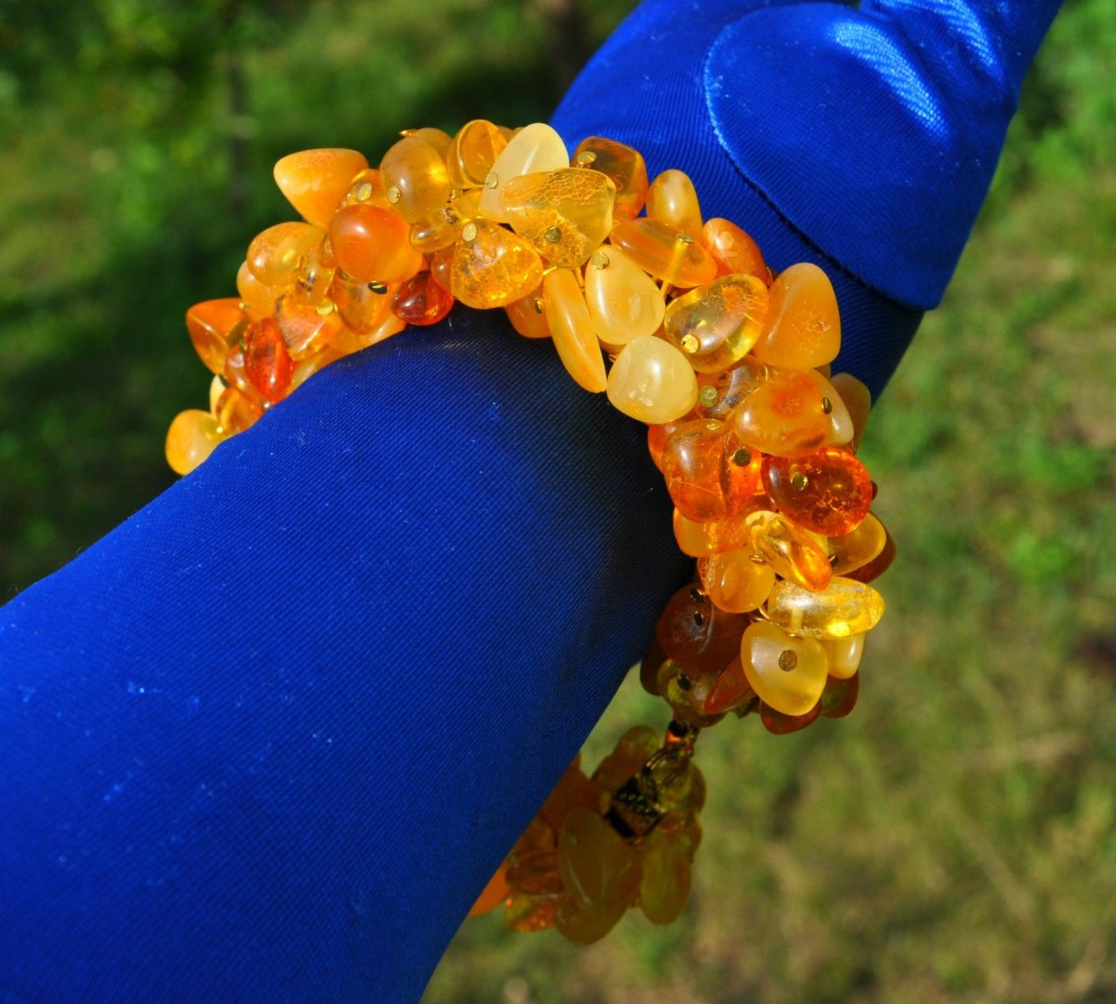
**Question:** How far into the scene is the pale yellow amber bead @ (826,608), counting from the camera?
**Answer:** about 20 cm

**Question:** Depth reading at the orange amber bead @ (820,490)?
**Answer:** about 19 cm

**Question:** Camera-to-amber bracelet range?
**Answer:** about 19 cm

